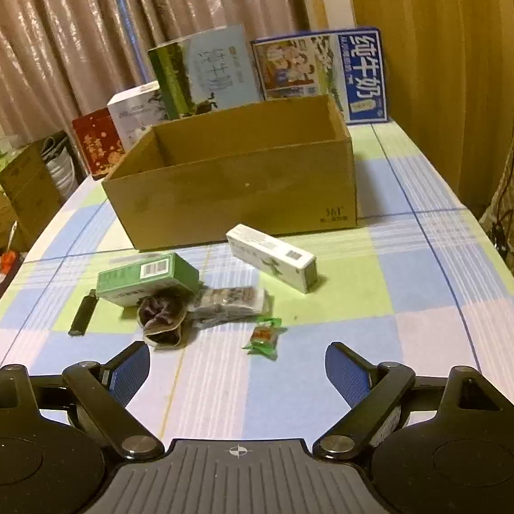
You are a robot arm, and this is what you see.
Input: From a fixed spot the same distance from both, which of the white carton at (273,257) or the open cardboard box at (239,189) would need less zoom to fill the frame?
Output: the open cardboard box
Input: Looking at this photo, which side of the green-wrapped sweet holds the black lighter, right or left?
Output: left
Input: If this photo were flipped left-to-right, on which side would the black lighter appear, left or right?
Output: right
